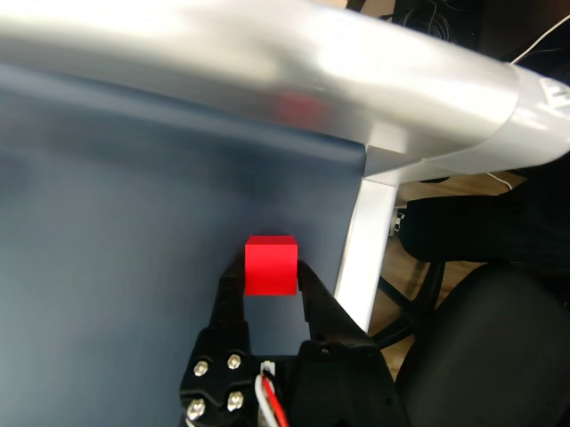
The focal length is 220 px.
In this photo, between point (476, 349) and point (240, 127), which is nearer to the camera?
point (240, 127)

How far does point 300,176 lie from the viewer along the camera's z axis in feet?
0.639

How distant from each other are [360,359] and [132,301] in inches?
6.79

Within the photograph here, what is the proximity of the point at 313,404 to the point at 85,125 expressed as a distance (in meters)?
0.245

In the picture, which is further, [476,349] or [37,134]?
[476,349]

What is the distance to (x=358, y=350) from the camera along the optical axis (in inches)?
3.24

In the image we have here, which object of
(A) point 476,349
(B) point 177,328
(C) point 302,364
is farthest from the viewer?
(A) point 476,349

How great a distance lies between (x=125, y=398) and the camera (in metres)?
0.165

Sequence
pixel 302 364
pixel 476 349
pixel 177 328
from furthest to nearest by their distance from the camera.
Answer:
pixel 476 349
pixel 177 328
pixel 302 364

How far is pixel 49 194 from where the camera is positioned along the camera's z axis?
175 mm

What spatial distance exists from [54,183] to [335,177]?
23.4 centimetres

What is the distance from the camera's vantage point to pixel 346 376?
74 mm

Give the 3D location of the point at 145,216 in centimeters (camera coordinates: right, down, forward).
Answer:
(-10.8, 0.3, 17.9)

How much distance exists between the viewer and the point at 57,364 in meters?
0.163

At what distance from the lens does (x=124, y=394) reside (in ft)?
0.541

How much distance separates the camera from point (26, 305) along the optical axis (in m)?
0.165

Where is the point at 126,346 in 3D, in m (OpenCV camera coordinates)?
(-0.117, 0.103, 0.168)

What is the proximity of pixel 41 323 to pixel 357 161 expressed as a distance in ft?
0.949

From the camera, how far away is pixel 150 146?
184 millimetres

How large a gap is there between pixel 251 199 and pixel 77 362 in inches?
7.14

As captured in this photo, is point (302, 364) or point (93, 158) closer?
point (302, 364)

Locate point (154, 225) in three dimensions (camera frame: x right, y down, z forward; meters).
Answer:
(-0.101, 0.010, 0.178)

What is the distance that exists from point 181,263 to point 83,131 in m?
0.138
